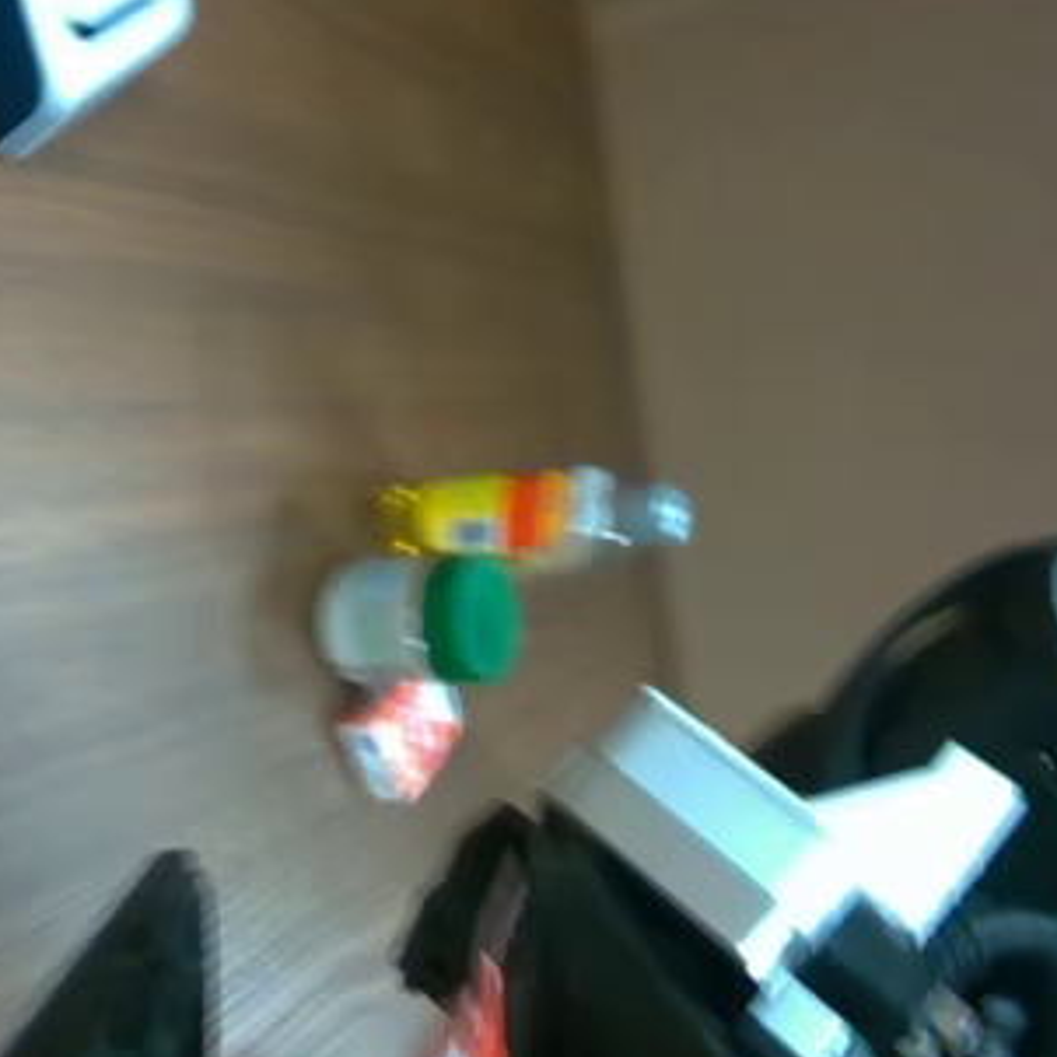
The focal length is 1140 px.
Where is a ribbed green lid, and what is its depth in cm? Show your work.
Position in the image: (474, 603)
Edges: (472, 558), (472, 680)
Apparent span = 680 − 558 = 122 px
Physical span ≈ 5.9 cm
Distance = focal length × physical span ÷ apparent span = 1140 × 5.9 ÷ 122 = 55.1 cm
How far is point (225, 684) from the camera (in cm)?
52.0
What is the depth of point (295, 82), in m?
0.612
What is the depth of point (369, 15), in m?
0.682
